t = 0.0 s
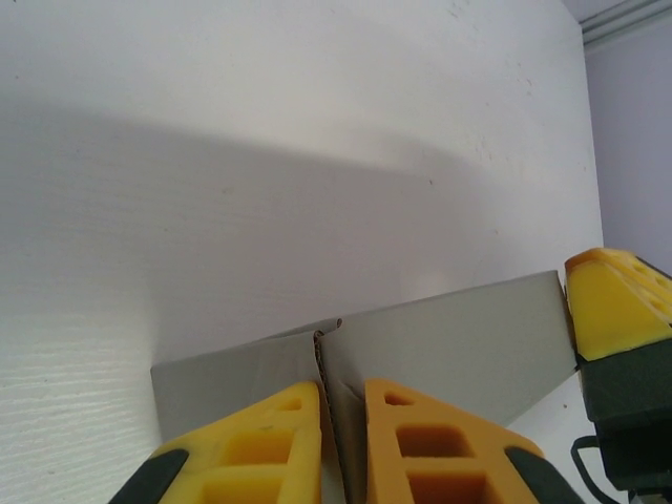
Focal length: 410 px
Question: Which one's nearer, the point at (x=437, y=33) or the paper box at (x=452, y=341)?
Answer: The paper box at (x=452, y=341).

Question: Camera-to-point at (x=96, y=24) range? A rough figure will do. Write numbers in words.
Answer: Six inches.

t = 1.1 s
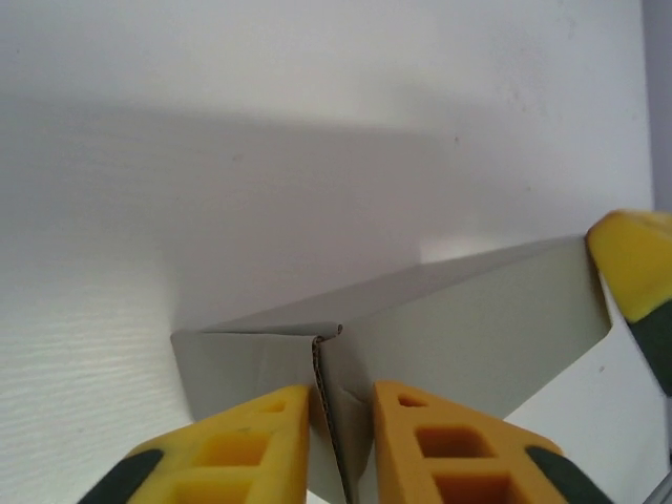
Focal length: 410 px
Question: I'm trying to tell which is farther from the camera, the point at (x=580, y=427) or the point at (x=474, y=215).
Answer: The point at (x=580, y=427).

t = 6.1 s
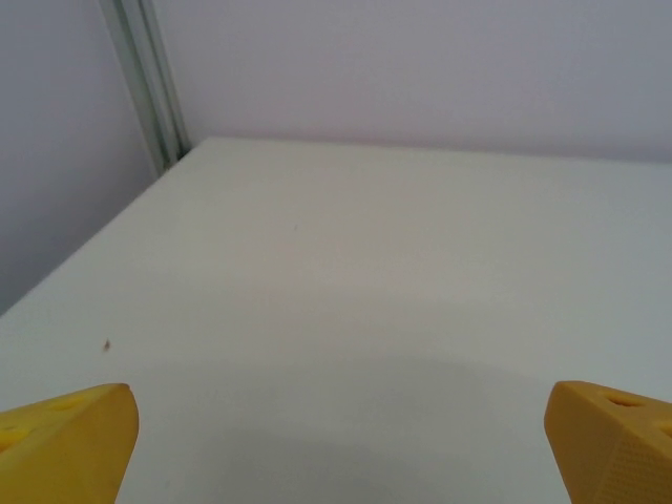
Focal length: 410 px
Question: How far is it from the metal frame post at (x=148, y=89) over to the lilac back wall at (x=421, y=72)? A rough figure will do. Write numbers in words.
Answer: Eleven inches.

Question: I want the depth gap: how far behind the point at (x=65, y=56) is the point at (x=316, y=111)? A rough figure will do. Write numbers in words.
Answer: Five inches.

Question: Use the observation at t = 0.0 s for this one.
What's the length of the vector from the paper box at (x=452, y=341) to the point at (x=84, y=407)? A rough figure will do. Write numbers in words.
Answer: Five inches.

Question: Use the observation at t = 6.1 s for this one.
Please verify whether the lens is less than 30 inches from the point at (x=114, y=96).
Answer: Yes.

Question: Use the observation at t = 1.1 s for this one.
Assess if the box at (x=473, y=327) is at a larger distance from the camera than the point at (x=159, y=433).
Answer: No.

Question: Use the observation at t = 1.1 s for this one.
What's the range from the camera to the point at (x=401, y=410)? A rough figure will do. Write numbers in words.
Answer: Three inches.

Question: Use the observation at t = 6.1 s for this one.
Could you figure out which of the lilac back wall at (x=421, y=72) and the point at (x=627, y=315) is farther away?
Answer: The lilac back wall at (x=421, y=72).

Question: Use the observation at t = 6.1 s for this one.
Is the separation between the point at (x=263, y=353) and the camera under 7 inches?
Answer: No.

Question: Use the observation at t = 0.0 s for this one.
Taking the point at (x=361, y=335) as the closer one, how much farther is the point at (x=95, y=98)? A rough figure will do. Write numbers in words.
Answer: Two inches.

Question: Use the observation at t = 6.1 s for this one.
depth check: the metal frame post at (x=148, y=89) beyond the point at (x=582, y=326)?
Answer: Yes.

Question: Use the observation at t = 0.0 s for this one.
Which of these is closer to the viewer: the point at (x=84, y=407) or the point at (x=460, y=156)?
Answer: The point at (x=84, y=407).

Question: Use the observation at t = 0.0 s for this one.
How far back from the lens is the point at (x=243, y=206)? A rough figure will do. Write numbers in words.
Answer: Seven inches.

